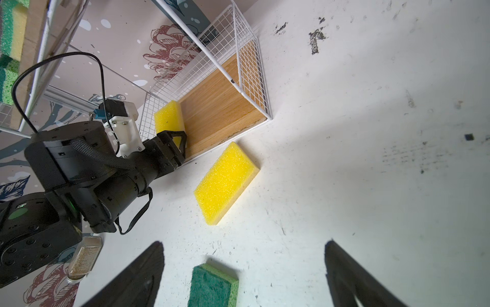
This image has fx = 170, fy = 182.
The answer for where the yellow foam sponge at (233, 171) is vertically in the image relative to the green sponge at (213, 287) is up.
to line up with the gripper, the green sponge at (213, 287) should go in the frame to the right.
